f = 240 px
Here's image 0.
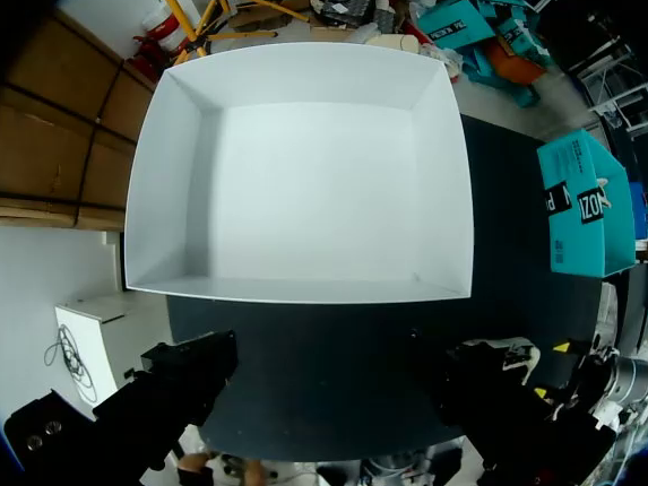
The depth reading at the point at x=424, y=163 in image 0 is 0.317 m.
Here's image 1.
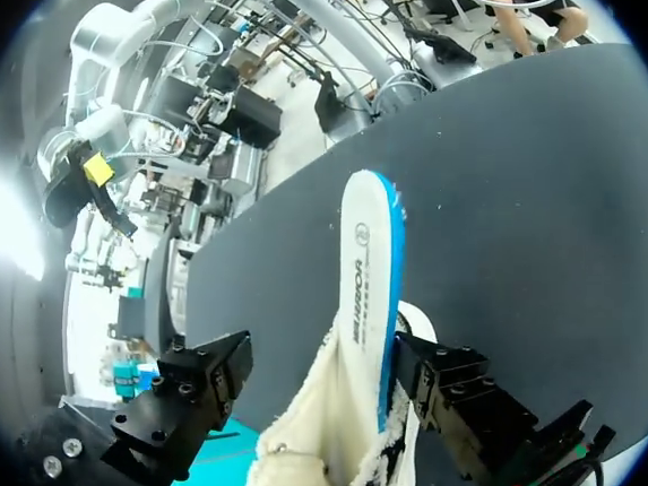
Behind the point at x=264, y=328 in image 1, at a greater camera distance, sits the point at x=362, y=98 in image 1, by 0.499 m.
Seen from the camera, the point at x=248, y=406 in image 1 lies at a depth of 0.287 m.
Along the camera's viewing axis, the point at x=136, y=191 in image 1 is 2.869 m out.
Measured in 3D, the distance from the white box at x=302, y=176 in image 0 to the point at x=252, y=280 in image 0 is 0.168 m.
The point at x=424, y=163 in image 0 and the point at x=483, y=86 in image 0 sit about 1.496 m from each other.
